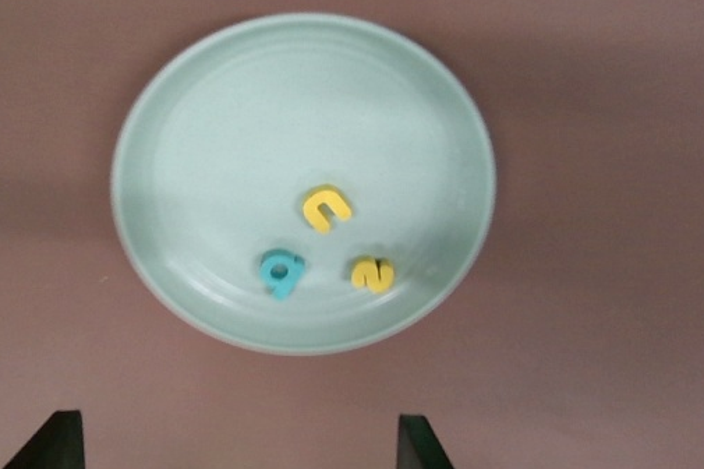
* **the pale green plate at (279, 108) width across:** 19.4 centimeters
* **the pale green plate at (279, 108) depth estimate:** 27.7 centimeters
